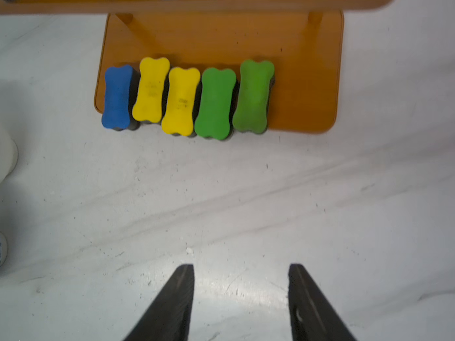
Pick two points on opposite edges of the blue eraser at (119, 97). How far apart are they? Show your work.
Actual span ~ 6.9 cm
Edge pixels: (119, 67), (120, 130)
Span in pixels = sqrt((120 - 119)**2 + (130 - 67)**2) = 63 px
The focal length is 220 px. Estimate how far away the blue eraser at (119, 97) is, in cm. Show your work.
Depth = focal length * actual span / span in pixels = 220 * 6.9 / 63 = 24.1 cm
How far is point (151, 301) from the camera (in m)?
0.26
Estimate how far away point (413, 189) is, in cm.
22.5
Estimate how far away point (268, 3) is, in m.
0.12
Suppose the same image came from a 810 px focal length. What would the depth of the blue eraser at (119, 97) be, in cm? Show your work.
Depth = focal length * actual span / span in pixels = 810 * 6.9 / 63 = 88.7 cm
